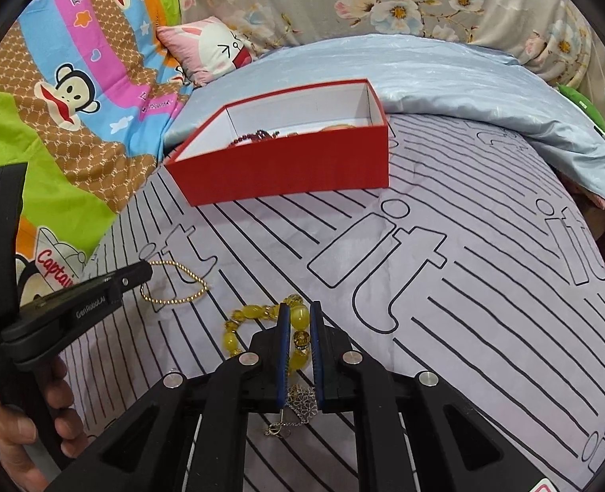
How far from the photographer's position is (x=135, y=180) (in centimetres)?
39.5

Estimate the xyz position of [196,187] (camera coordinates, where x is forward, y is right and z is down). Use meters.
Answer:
(0.248, -0.116, -0.065)

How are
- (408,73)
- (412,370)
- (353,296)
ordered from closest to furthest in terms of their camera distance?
(412,370)
(353,296)
(408,73)

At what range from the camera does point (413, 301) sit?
0.149m

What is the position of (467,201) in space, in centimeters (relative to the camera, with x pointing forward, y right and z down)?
(18.7, 15.2, -4.2)

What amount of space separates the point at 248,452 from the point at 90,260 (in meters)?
0.344

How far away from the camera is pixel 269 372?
7.4 cm

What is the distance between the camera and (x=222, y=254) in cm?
21.3

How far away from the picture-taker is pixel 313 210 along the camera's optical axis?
0.221m

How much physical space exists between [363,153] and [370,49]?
760mm

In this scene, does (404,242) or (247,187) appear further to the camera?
(247,187)

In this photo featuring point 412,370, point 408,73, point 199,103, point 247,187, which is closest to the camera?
point 412,370

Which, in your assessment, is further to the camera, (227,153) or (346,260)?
(227,153)

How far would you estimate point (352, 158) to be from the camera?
0.659 ft

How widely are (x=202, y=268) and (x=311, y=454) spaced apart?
0.567 feet

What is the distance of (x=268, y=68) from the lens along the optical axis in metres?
0.607

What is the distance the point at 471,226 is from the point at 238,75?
81.2cm

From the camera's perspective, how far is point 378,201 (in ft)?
0.693

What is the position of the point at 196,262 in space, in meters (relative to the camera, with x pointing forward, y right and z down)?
(0.214, -0.099, 0.015)

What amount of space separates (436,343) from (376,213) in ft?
0.383

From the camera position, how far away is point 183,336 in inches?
6.65

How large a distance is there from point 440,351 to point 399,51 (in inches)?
34.66

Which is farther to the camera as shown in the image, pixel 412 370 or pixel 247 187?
pixel 247 187
